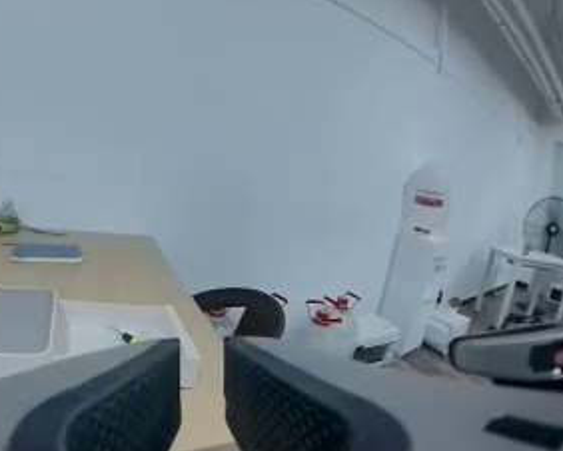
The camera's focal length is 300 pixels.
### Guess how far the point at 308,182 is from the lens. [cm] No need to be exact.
Seen from the camera, the point at 308,182 lies at a depth of 164 centimetres.

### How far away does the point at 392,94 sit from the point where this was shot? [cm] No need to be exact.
The point at 392,94 is at a depth of 193 centimetres.

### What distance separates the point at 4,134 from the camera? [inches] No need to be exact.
From where the picture was taken, the point at 4,134 is about 30 inches away.

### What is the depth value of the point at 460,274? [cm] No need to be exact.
The point at 460,274 lies at roughly 311 centimetres from the camera.

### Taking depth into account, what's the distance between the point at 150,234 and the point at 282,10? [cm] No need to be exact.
The distance from the point at 150,234 to the point at 282,10 is 130 centimetres.

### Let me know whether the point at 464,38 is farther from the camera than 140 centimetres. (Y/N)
Y

